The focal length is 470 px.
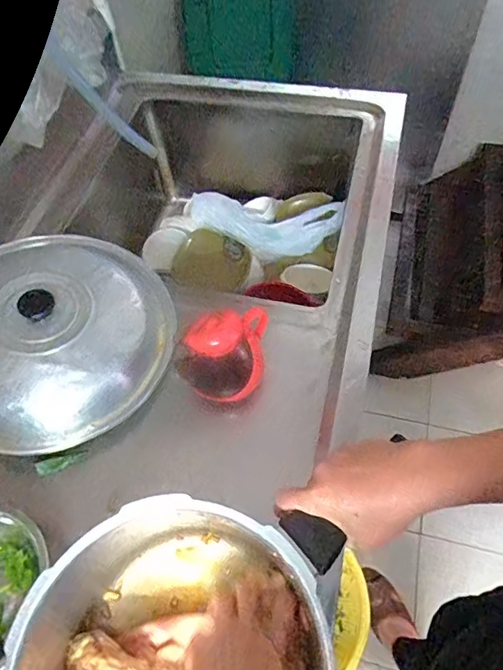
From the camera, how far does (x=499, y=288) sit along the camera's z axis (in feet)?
3.986

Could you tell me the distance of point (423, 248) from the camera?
1.461 metres

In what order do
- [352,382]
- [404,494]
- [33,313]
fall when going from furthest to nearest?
[352,382] > [33,313] > [404,494]

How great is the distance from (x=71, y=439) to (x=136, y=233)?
63.7cm

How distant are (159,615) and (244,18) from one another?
1.496m

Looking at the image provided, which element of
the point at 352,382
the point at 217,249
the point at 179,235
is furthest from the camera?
the point at 352,382

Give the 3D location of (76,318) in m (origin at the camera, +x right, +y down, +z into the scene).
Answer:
(-0.224, -0.021, 0.606)

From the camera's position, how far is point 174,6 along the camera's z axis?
1275 mm

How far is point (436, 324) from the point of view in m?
1.300

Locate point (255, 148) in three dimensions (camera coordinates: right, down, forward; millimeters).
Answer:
(9, -446, 1134)

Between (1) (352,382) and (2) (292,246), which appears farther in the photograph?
(1) (352,382)

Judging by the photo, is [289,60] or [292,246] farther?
[289,60]

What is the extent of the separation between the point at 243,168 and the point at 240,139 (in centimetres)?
7.9

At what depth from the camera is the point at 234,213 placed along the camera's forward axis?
41.99 inches

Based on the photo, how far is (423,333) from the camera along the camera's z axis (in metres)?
1.329

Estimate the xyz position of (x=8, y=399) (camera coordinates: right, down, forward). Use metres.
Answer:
(-0.285, 0.075, 0.554)

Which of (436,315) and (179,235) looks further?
(436,315)

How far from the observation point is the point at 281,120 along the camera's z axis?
1.052 meters

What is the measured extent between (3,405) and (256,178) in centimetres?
85.9

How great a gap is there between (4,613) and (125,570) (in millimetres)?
135

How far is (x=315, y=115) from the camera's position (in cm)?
99.8

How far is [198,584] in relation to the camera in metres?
0.495

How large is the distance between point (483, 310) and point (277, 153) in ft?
2.198
